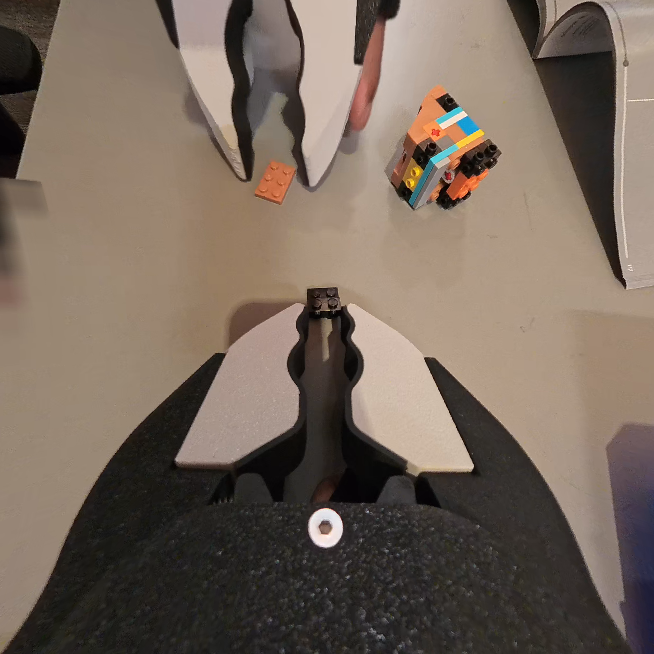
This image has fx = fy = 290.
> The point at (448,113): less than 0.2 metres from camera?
Yes.
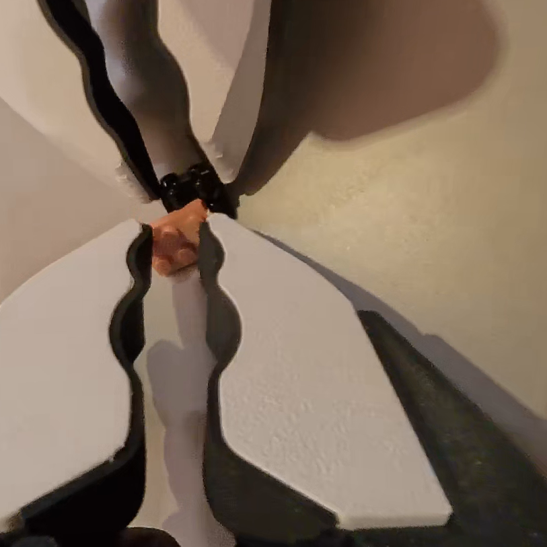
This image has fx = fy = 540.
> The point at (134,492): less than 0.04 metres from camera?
No.
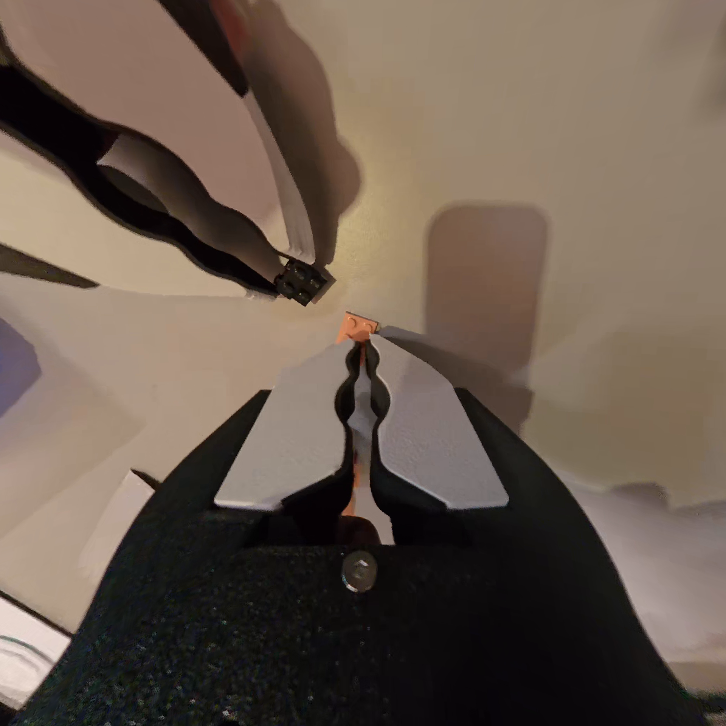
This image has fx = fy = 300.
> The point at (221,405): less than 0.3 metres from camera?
Yes.
